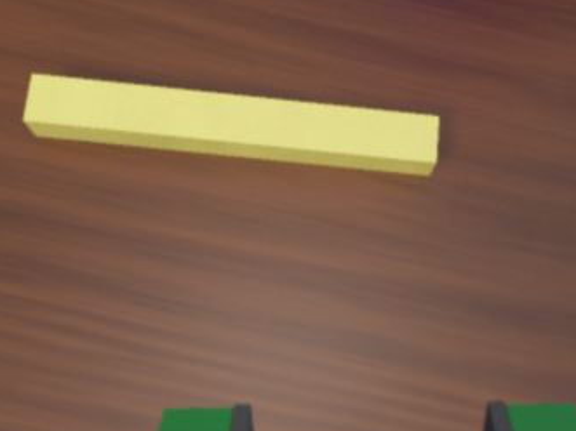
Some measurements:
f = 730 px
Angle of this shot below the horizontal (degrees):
72°
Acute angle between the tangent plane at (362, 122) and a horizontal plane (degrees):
0°
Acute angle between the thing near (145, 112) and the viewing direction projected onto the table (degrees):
85°
